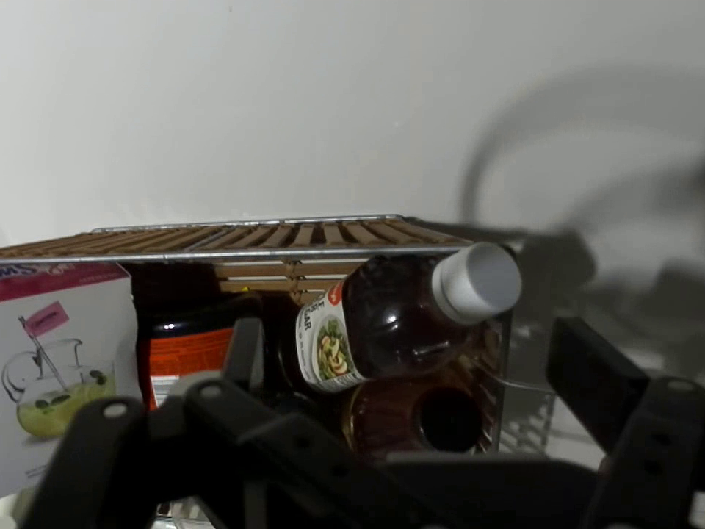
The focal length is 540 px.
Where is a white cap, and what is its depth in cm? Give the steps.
Location: (475, 278)
Opposite edges: (435, 300), (516, 266)
Size in pixels = √((516 − 435)² + (300 − 266)²) = 88 px
Actual size ≈ 3.5 cm
Depth = focal length × actual size / size in pixels = 540 × 3.5 / 88 = 21.5 cm
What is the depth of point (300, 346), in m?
0.310
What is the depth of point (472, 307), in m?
0.212
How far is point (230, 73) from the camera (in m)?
0.333
